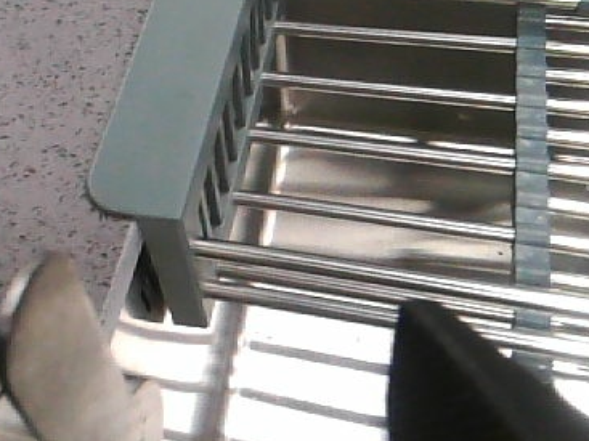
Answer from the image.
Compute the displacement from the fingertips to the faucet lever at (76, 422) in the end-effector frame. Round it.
2 centimeters to the left / 2 centimeters down / 1 centimeter forward
